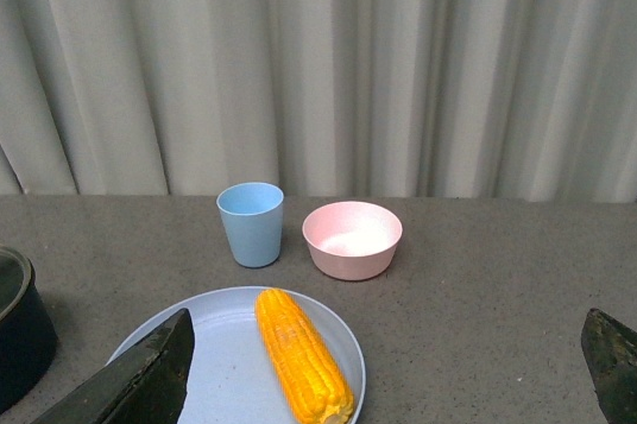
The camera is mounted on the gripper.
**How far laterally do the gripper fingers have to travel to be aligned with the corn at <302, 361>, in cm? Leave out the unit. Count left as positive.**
4.0

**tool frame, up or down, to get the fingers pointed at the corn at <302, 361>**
down

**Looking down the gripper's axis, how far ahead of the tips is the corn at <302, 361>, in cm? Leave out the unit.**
19.7

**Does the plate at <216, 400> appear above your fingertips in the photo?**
no

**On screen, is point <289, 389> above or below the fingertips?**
below

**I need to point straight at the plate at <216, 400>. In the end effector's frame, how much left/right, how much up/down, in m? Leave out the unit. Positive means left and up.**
[0.115, -0.273]

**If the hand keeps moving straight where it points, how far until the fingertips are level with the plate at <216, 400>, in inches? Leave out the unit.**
7.7

